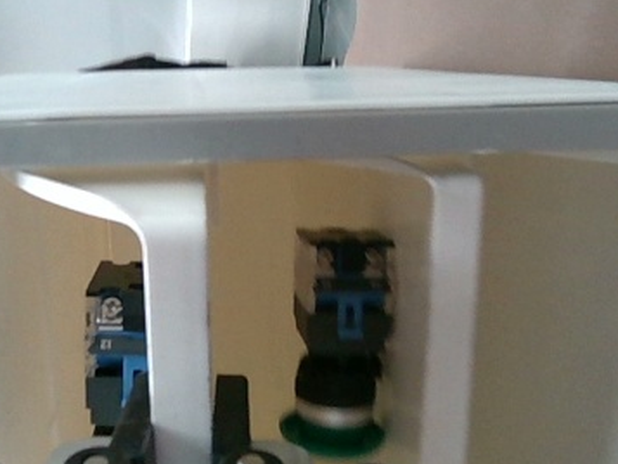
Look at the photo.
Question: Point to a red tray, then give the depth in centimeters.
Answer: There isn't a red tray in this view.

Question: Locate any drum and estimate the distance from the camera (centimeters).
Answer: I can't tell, because I don't see any drum.

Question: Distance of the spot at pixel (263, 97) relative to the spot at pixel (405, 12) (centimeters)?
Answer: 35.0 cm

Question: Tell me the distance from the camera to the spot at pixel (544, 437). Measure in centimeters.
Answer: 27.2 cm

